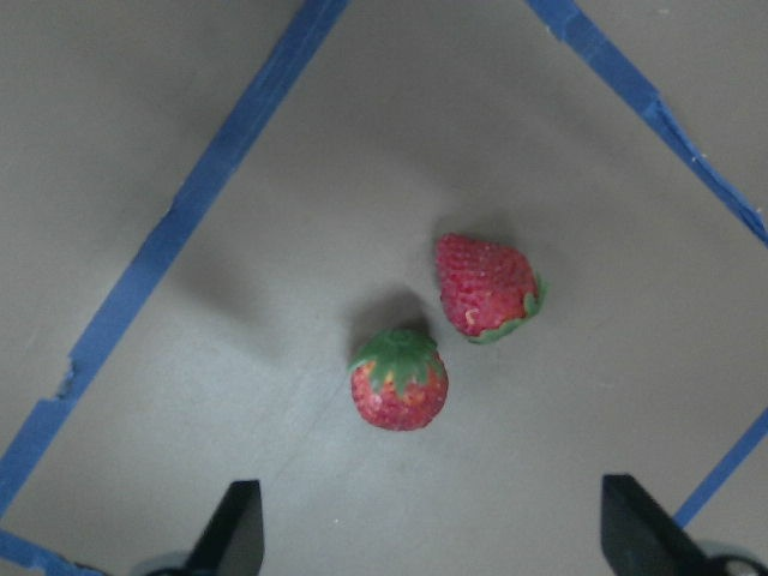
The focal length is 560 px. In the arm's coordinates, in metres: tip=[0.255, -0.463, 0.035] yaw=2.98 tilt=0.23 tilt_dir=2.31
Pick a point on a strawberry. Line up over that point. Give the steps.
Strawberry: at (399, 371)
Going straight down, the gripper lands at: (399, 423)
Offset right in the picture ≈ -0.004 m
Offset up in the picture ≈ 0.031 m
Picture right, in the arm's axes = (cos(yaw), sin(yaw)) = (cos(2.98), sin(2.98)) = (-0.987, 0.161)
Picture up, in the arm's axes = (-sin(yaw), cos(yaw)) = (-0.161, -0.987)
Move = offset right × picture right + offset up × picture up = -0.004 × (-0.987, 0.161) + 0.031 × (-0.161, -0.987) = (-0.001, -0.031) m
Target = tip + move = (0.255, -0.463) + (-0.001, -0.031) = (0.254, -0.494) m
Distance to move = √((-0.001)² + (-0.031)²) = 0.031 m
Lined up before moving (within 0.02 m)? 0.031 ≥ 0.02, so no
